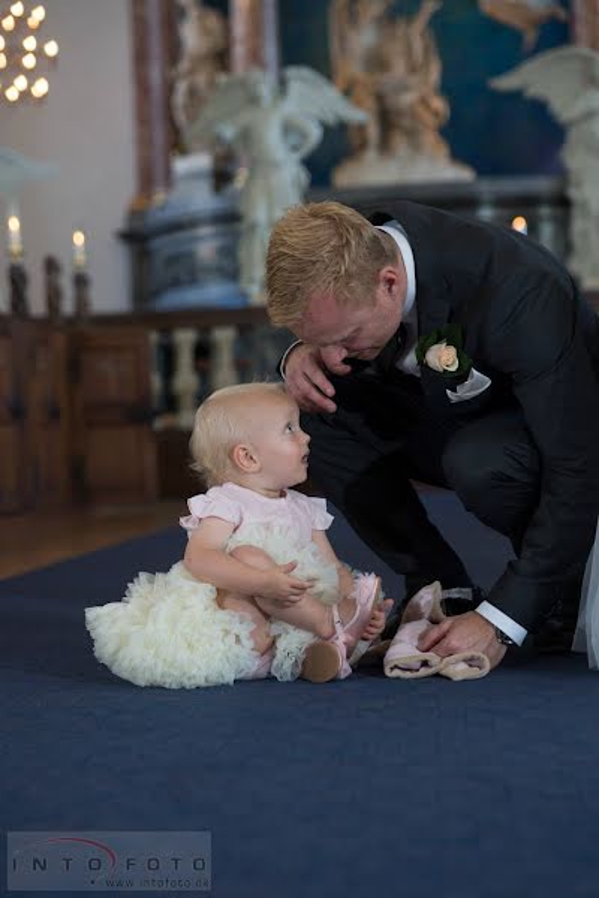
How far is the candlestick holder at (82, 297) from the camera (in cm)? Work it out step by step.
Opposite edges: (80, 269), (82, 319)
Physical size ≈ 28.2 cm
Apparent size = √((82 - 80)² + (319 - 269)²) = 50 px
Focal length ≈ 1400 px
Distance from the camera = focal length · physical size / apparent size = 1400 · 28.2 / 50 = 789.6 cm
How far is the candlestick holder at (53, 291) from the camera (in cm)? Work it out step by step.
Opposite edges: (51, 255), (54, 321)
Physical size ≈ 36.1 cm
Apparent size = √((54 - 51)² + (321 - 255)²) = 66 px
Distance from the camera = focal length · physical size / apparent size = 1400 · 36.1 / 66 = 765.8 cm
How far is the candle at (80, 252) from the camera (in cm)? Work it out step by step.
Opposite edges: (78, 229), (79, 270)
Physical size ≈ 23.0 cm
Apparent size = √((79 - 78)² + (270 - 229)²) = 41 px
Distance from the camera = focal length · physical size / apparent size = 1400 · 23.0 / 41 = 785.4 cm
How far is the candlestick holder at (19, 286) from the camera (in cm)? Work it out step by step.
Opposite edges: (16, 261), (19, 318)
Physical size ≈ 29.5 cm
Apparent size = √((19 - 16)² + (318 - 261)²) = 57 px
Distance from the camera = focal length · physical size / apparent size = 1400 · 29.5 / 57 = 724.6 cm
